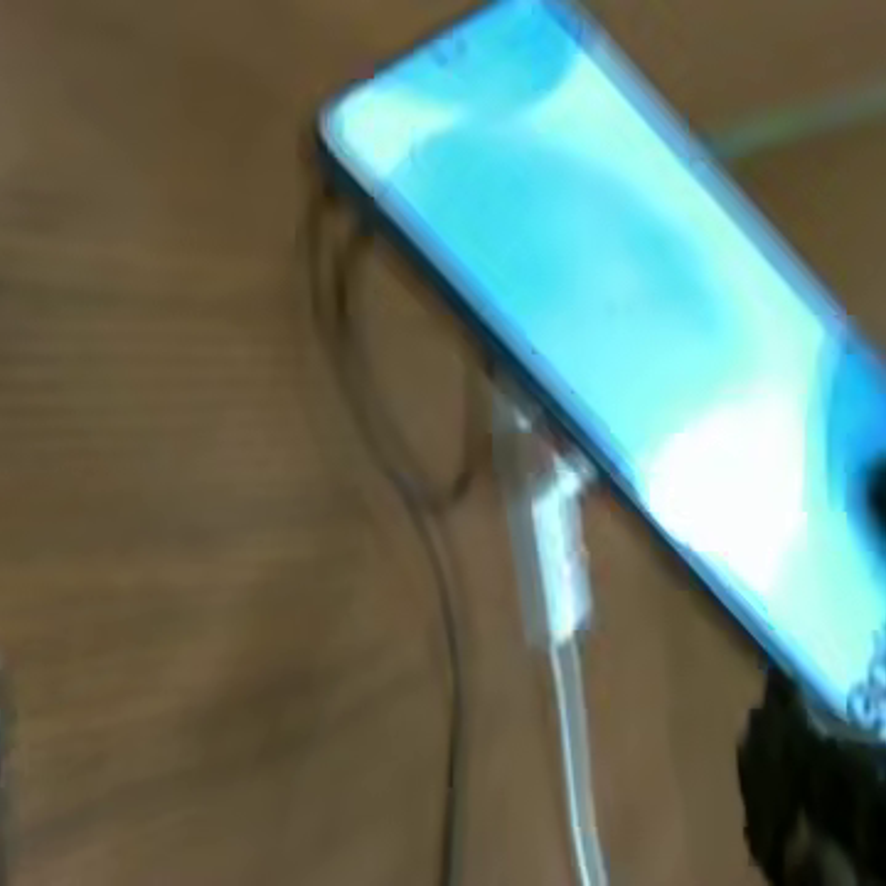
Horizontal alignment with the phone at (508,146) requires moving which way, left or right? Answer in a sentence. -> With respect to the fingers, the phone at (508,146) is located on the right.
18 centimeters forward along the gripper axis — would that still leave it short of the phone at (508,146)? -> no
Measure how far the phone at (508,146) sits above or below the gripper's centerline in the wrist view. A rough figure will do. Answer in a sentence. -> In the gripper frame, the vertical correction needed to align with the phone at (508,146) is 6 centimeters up.
